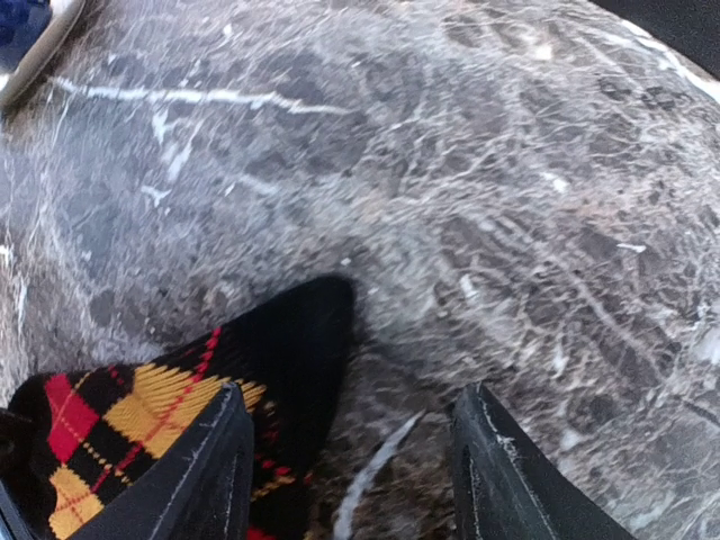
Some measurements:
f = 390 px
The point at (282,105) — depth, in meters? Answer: Around 0.130 meters.
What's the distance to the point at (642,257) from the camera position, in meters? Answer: About 0.086 meters from the camera.
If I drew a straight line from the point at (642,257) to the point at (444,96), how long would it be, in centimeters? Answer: My estimate is 7.8 centimeters.
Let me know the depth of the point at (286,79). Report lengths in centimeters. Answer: Depth: 13.3 centimeters.
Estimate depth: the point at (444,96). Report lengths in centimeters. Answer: I'd estimate 11.3 centimeters.
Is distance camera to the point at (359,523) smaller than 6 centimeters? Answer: nope
